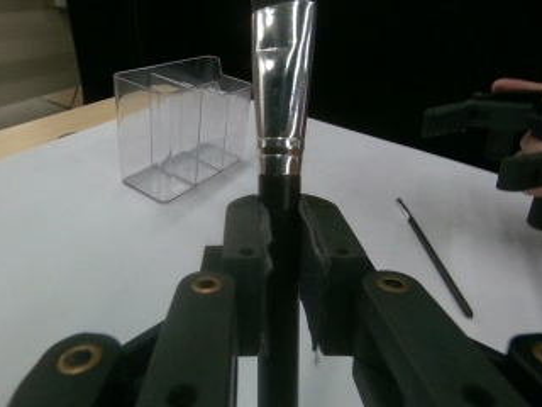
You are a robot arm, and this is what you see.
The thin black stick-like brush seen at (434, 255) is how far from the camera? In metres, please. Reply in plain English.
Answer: The distance between the lens and the thin black stick-like brush seen at (434, 255) is 0.322 meters.
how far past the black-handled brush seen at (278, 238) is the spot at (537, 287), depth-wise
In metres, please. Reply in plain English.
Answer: Along the optical axis, the spot at (537, 287) is offset behind the black-handled brush seen at (278, 238) by 0.230 meters.
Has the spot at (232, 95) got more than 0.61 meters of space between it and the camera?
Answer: no
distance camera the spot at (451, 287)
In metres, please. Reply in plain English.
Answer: The distance between the camera and the spot at (451, 287) comes out to 0.292 meters.
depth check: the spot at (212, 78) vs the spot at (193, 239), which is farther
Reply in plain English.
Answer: Of the spot at (212, 78) and the spot at (193, 239), the more distant from the viewpoint is the spot at (212, 78).
